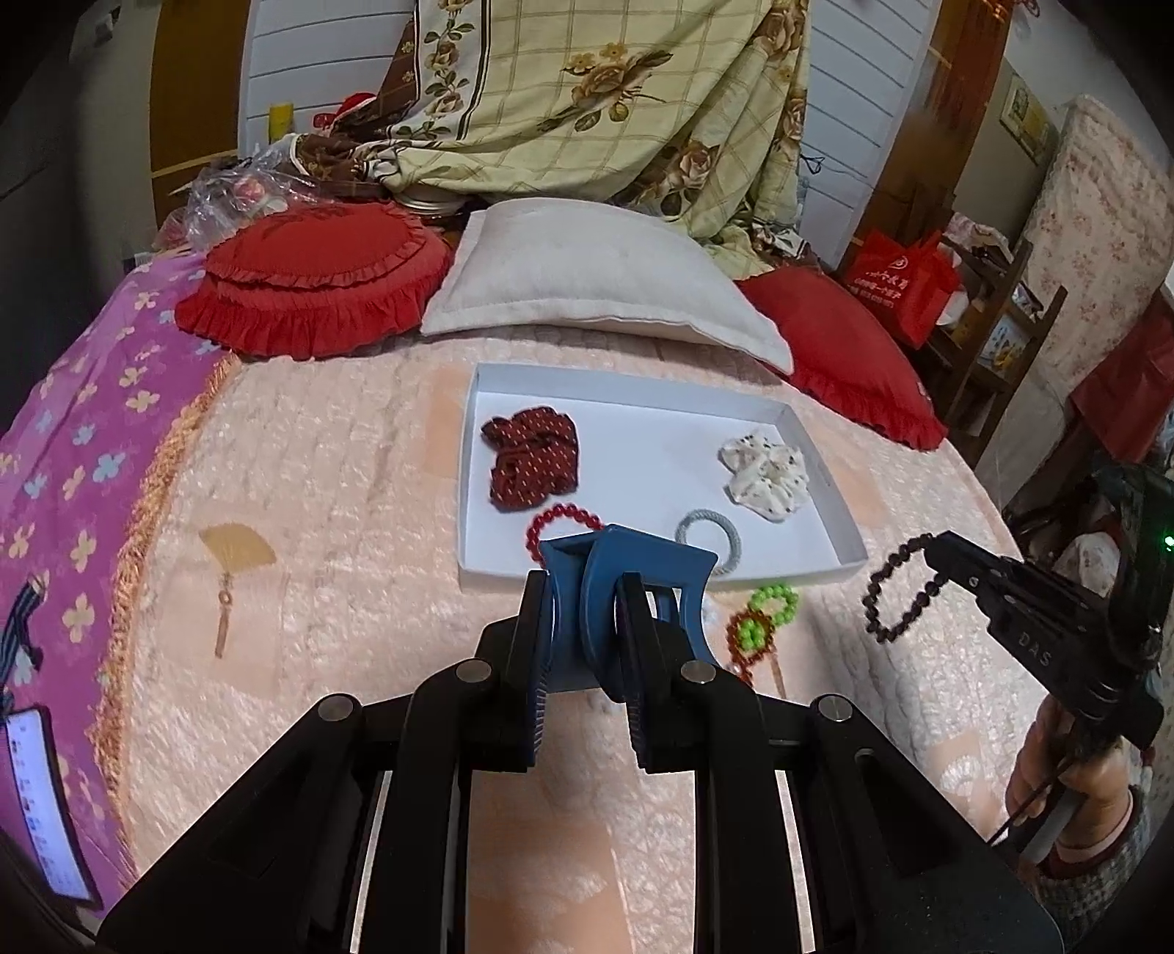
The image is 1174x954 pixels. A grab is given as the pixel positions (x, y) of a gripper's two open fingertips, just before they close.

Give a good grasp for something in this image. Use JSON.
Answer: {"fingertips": [[479, 484], [588, 464]]}

